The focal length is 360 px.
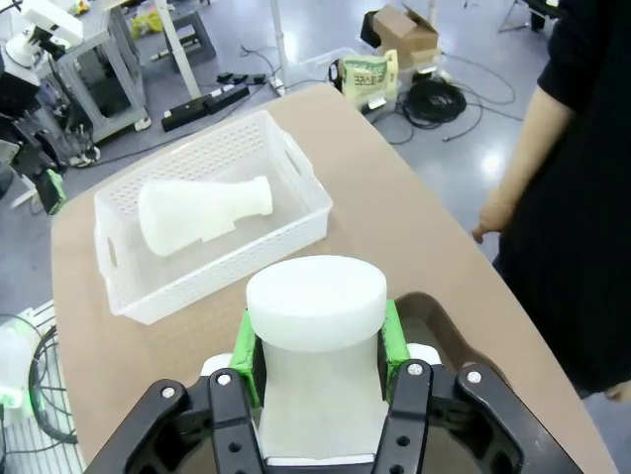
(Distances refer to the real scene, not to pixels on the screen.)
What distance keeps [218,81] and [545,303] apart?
2.30m

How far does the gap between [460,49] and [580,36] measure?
92.29 inches

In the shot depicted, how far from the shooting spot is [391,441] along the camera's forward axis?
8.0cm

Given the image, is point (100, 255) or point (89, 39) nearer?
point (100, 255)

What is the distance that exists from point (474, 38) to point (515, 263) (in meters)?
2.54

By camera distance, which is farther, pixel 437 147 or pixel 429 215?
pixel 437 147

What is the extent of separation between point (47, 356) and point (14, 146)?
0.53 metres

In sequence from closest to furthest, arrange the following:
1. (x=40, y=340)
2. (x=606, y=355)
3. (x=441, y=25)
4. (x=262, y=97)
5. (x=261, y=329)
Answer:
1. (x=261, y=329)
2. (x=606, y=355)
3. (x=40, y=340)
4. (x=262, y=97)
5. (x=441, y=25)

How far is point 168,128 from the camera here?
1935 mm

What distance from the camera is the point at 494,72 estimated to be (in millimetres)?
2021

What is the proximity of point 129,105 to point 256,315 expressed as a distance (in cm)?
228.2

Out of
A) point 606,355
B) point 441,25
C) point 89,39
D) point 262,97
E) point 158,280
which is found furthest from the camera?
point 441,25

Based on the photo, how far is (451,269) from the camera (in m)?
0.43

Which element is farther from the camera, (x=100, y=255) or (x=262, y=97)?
(x=262, y=97)

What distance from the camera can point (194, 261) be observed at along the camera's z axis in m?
0.47

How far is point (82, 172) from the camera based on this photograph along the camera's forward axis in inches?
73.50

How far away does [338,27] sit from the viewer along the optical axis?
2484mm

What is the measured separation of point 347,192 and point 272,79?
73.96 inches

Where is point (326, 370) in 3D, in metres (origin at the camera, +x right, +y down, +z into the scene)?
(0.004, 0.046, 0.120)

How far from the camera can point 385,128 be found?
180.6cm

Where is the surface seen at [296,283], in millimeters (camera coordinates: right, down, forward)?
(-7, 17, 132)

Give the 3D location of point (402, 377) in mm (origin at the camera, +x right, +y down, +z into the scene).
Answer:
(26, 42, 99)

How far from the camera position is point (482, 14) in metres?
2.52
